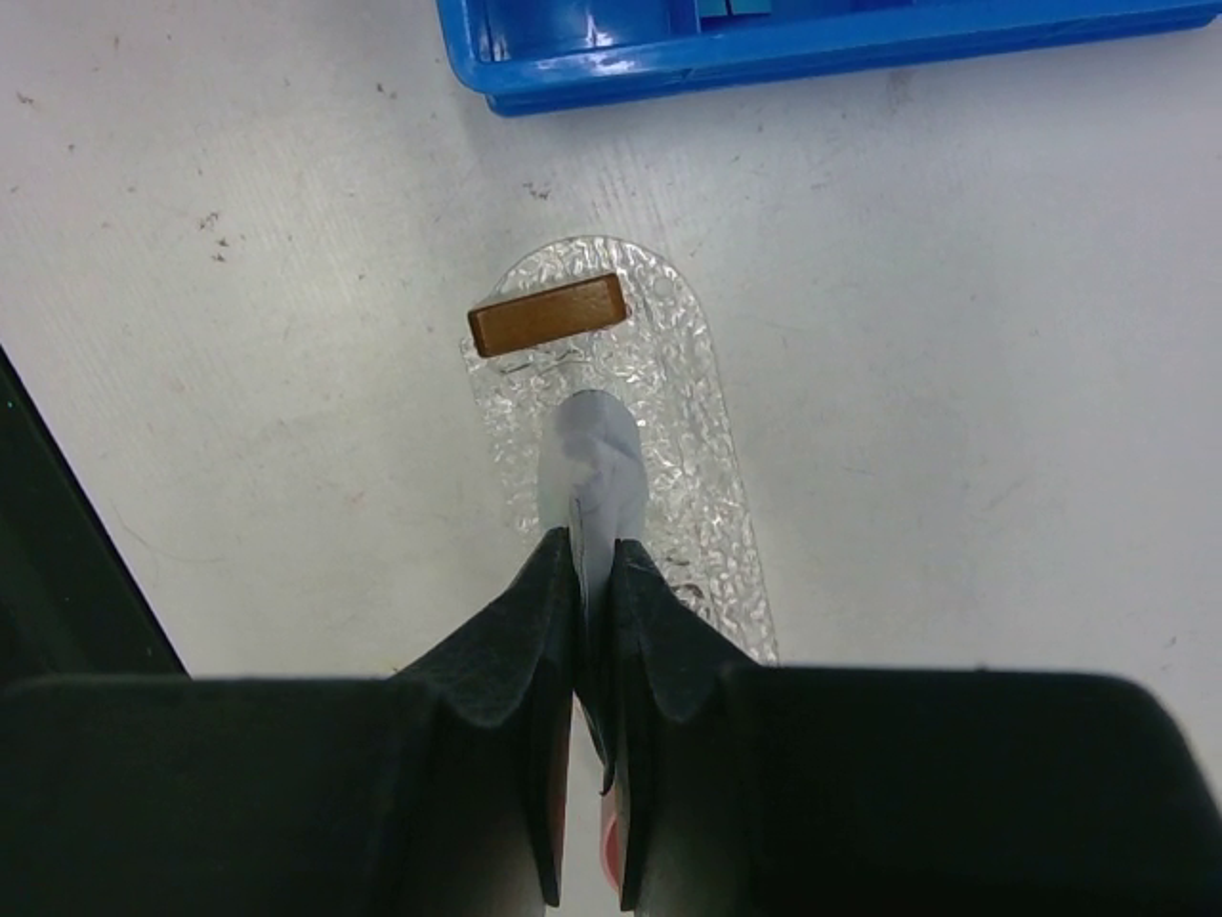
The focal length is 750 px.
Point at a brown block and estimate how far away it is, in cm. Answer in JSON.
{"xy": [592, 304], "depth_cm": 28.4}
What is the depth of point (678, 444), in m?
0.39
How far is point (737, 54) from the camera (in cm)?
26.0
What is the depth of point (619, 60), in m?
0.26
